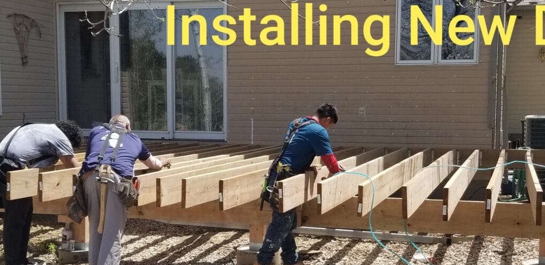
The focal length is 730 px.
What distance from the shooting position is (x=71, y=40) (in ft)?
37.9

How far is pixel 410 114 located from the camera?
33.4 ft

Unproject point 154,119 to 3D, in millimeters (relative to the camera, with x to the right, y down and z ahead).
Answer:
(-1844, -199, 11386)

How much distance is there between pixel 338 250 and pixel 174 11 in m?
4.79

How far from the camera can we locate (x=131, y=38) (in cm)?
1135

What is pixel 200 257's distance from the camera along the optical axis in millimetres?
7912

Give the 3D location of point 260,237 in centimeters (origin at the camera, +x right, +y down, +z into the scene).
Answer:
(-12, 102, 705)

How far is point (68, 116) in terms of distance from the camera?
11.6 meters

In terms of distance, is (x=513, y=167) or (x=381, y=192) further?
(x=513, y=167)

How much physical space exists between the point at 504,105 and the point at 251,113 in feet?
12.4

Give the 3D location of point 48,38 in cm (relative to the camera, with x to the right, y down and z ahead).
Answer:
(-347, -145, 1129)

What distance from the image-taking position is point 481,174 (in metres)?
9.73

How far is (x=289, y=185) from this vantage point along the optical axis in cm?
531

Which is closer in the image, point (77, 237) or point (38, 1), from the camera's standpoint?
point (77, 237)

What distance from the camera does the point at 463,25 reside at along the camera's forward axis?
1003 cm

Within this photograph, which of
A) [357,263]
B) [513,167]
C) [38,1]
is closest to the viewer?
[357,263]

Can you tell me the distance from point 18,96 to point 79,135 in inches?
141

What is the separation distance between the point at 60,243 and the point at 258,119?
3.56 metres

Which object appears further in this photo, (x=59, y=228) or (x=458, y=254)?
(x=59, y=228)

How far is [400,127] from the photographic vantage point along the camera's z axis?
10.2 metres

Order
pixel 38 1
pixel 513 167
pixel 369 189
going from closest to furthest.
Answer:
pixel 369 189 → pixel 513 167 → pixel 38 1

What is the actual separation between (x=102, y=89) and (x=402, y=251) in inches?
228

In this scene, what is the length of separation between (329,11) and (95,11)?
146 inches
